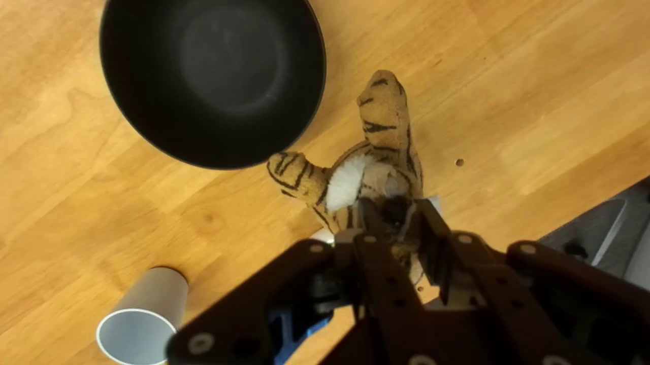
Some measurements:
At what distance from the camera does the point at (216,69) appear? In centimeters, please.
about 35cm

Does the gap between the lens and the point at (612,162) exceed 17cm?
yes

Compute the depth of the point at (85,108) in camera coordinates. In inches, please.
about 14in

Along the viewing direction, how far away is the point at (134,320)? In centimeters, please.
about 41cm

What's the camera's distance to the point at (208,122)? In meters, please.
about 0.36m

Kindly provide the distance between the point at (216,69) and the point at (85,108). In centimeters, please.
about 13cm

